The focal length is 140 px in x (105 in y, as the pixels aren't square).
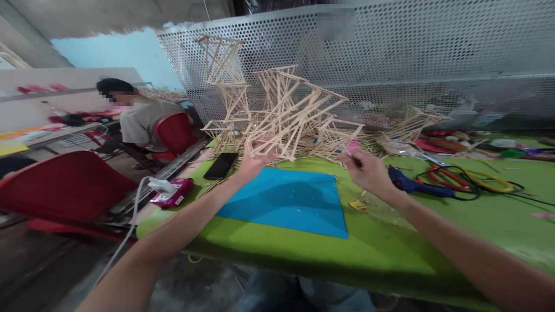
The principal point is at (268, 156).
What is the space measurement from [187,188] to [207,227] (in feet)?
0.54

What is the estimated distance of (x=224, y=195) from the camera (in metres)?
0.30

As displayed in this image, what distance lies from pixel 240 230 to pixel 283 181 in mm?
189

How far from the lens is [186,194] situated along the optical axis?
15.19 inches

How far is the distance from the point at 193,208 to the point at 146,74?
2.57 meters

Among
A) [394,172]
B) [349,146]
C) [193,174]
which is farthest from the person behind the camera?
[349,146]

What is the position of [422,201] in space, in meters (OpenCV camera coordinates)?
(0.376, 0.145, 0.332)

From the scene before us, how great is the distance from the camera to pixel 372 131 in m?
0.64

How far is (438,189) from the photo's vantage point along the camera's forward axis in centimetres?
33.6

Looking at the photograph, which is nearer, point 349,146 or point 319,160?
point 319,160

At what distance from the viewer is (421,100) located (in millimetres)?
633

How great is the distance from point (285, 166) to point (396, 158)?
38.4 centimetres

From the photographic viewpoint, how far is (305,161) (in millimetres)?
484

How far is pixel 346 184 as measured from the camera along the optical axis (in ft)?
1.27

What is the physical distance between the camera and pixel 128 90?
1135 millimetres

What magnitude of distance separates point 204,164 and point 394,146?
0.73m

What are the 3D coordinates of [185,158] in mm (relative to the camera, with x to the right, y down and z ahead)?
(-367, 12, 607)

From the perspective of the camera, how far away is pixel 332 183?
0.39 meters

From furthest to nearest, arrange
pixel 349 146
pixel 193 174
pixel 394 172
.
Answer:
pixel 349 146 → pixel 193 174 → pixel 394 172

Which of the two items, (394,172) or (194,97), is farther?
(194,97)

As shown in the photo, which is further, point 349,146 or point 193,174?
point 349,146

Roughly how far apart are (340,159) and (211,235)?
1.161ft

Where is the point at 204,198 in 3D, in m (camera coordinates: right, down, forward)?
(-0.134, 0.118, 0.288)
